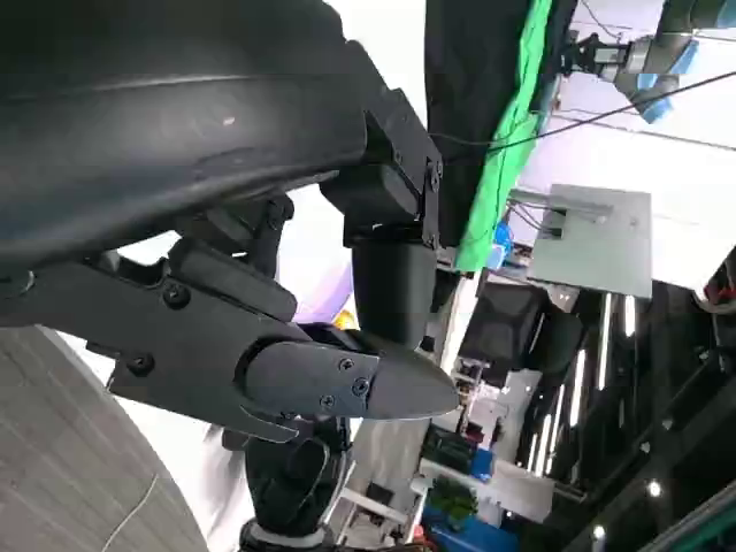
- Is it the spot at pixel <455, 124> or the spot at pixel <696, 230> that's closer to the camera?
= spot at pixel <455, 124>
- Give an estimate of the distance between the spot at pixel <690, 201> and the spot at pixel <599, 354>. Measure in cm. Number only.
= 355
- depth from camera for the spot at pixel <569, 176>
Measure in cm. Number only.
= 226
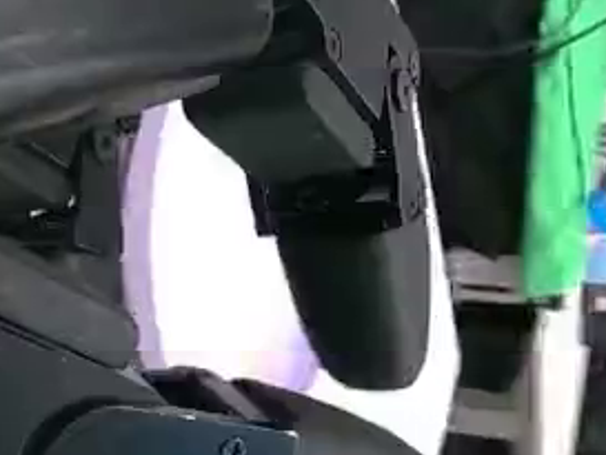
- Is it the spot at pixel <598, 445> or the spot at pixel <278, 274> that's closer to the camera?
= spot at pixel <278, 274>
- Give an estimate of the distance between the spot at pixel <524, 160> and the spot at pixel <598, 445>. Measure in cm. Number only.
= 158
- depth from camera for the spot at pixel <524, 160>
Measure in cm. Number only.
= 102
